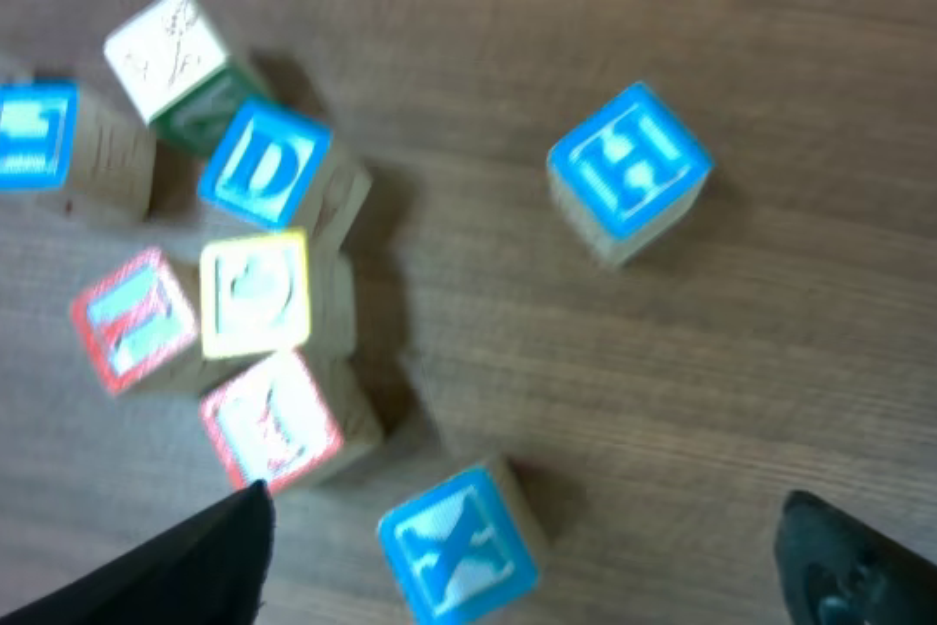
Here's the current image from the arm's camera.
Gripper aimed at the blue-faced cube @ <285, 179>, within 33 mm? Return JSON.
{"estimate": false}
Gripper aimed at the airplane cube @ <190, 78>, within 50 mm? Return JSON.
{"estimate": false}
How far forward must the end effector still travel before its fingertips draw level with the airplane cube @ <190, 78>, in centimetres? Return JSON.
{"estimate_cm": 9.7}
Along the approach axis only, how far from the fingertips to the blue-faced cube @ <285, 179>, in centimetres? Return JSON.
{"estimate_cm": 7.7}
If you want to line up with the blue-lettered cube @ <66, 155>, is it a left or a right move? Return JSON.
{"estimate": "left"}
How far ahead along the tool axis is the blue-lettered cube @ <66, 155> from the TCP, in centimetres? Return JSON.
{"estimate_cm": 8.8}
